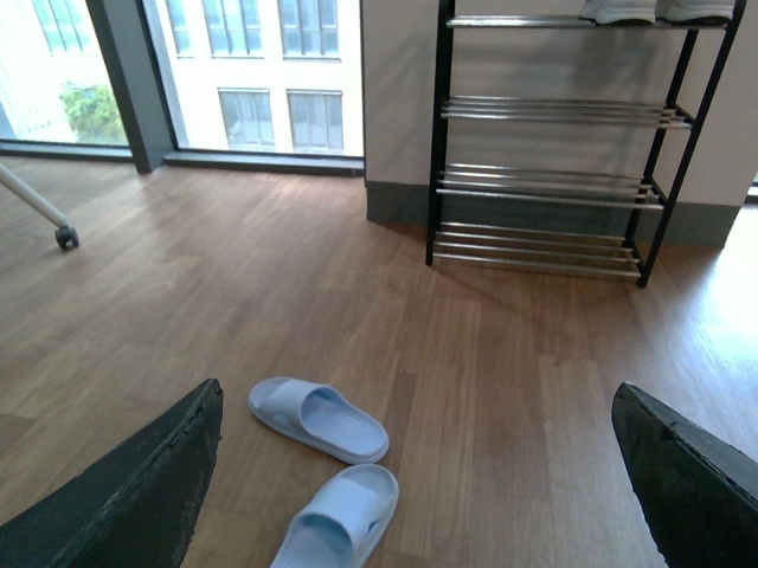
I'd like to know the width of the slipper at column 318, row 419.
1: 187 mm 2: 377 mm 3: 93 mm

3

